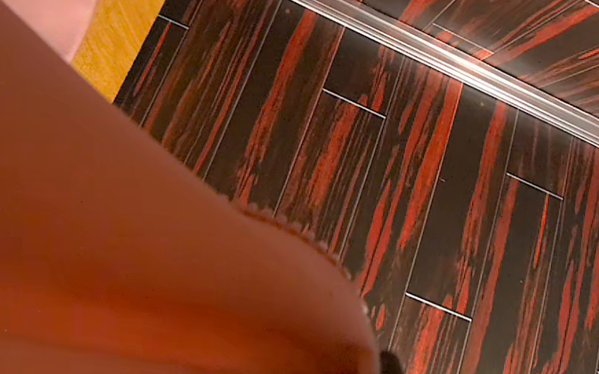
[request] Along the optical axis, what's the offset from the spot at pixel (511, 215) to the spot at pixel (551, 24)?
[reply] -20.2 cm.
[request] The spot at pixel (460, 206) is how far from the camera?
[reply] 80.1 cm.
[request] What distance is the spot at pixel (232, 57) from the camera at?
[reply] 77.6 cm.
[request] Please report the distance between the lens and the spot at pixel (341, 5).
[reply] 77.8 cm.
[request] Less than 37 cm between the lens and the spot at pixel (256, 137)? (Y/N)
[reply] N.
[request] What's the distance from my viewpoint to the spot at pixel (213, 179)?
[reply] 76.0 cm.
